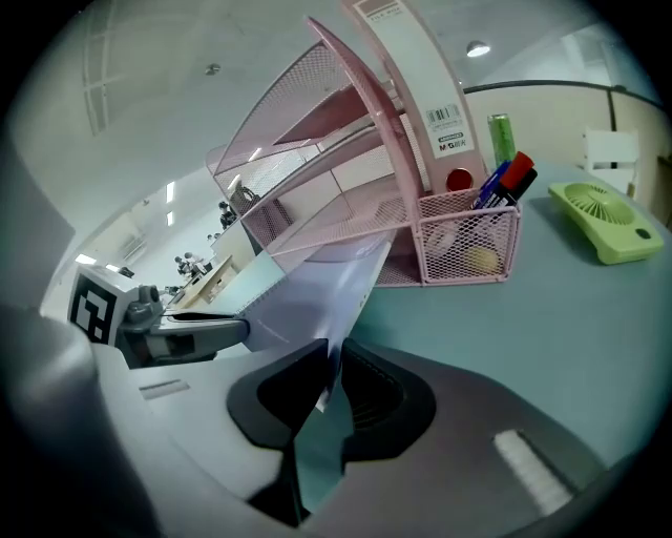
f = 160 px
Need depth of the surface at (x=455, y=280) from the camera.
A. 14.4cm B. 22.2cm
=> A. 14.4cm
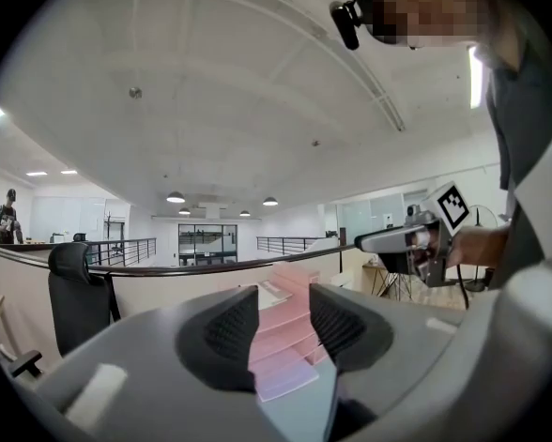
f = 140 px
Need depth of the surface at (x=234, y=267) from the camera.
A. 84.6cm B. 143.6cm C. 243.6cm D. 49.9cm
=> A. 84.6cm
